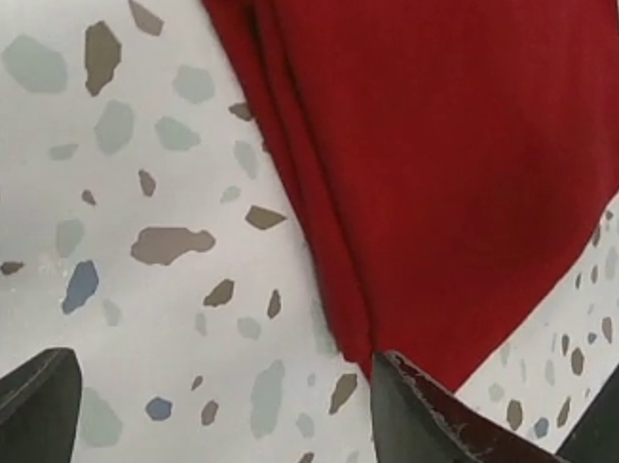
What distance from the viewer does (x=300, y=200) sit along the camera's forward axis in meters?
0.262

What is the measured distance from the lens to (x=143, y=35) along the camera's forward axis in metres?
0.217

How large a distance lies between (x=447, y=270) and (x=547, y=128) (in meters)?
0.095

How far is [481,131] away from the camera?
0.301 metres

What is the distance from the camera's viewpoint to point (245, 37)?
0.237 metres

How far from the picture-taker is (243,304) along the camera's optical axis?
253mm

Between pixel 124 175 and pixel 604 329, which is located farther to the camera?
pixel 604 329

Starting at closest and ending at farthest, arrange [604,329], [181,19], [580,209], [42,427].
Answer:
[42,427], [181,19], [580,209], [604,329]

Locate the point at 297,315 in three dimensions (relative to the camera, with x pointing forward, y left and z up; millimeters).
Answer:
(271, 5, -31)

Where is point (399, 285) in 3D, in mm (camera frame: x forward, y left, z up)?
(281, -33, -20)

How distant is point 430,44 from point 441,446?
20.6cm

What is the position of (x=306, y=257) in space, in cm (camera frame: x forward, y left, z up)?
(27.3, 0.1, -0.9)

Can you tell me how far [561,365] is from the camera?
42.3 centimetres

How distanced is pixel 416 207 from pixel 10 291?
0.150 meters

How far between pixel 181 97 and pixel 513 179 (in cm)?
15.9

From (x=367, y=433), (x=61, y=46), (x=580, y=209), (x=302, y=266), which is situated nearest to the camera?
(x=61, y=46)

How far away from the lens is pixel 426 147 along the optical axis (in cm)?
28.0

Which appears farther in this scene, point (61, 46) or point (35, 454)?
point (61, 46)

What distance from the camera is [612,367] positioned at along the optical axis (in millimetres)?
473

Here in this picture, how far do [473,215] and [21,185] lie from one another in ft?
0.596

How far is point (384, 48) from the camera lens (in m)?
0.259

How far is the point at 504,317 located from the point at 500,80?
102 millimetres

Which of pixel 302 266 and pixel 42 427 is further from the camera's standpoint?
pixel 302 266
